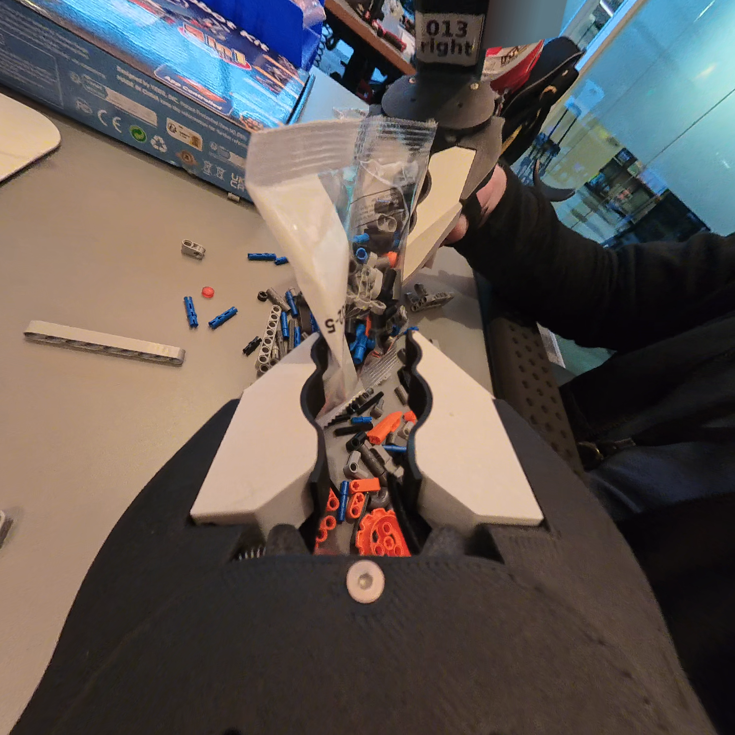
how far away is the blue printed box at pixel <159, 79> from the grey table at pixel <99, 429>
Round it.
=> approximately 0.26 m
In terms of depth, which comes first from the camera: pixel <600, 139> or the blue printed box at pixel <159, 79>?
=> the blue printed box at pixel <159, 79>
what depth is the grey table at pixel <99, 429> at
Round it.
=> approximately 0.16 m
Is it the case that pixel <599, 132> lies farther from the camera than the long grey beam at pixel <103, 342>?
=> yes
